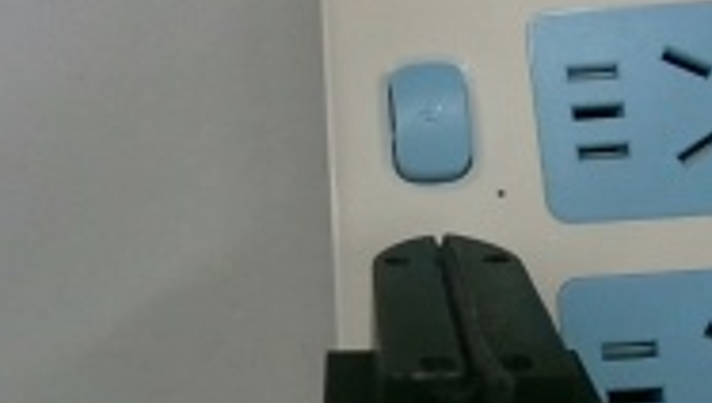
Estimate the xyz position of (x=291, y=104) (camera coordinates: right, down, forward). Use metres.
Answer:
(-0.012, -0.018, 0.160)

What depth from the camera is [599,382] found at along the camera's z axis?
4.47 inches

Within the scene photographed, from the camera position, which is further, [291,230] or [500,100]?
[291,230]

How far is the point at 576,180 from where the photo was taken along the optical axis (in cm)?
12.2

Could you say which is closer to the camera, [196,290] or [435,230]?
[435,230]

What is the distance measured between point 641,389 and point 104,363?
92mm

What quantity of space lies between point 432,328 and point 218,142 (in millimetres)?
87

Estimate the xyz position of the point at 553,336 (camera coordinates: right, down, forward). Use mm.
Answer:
(19, 13, 80)

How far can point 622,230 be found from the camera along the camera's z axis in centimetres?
12.0

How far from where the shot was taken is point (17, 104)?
0.16 metres

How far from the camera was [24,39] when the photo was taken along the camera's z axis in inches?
6.63

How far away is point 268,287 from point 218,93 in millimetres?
40

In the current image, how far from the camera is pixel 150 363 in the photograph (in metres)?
0.15

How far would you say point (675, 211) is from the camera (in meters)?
0.12

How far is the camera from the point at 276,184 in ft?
0.51

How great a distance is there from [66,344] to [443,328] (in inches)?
3.60

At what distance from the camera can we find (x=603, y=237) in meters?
0.12

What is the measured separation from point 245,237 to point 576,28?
0.07 metres

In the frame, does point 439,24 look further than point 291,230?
No

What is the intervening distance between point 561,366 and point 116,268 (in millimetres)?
100

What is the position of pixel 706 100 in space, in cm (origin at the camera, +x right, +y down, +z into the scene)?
(5.3, -1.5, 12.4)
